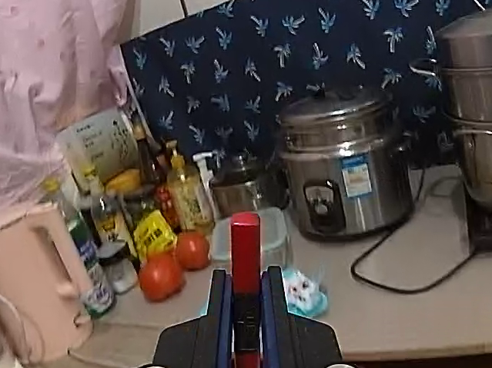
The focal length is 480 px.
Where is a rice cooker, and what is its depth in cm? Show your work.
Pixel: (341, 141)
Edge pixels: (288, 177), (405, 147)
Size in pixels = √((405 − 288)² + (177 − 147)²) = 121 px
Real size ≈ 23.2 cm
Depth = focal length × real size ÷ size in pixels = 480 × 23.2 ÷ 121 = 92.0 cm
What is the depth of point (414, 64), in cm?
100.5
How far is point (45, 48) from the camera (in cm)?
103.0
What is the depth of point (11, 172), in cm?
92.1
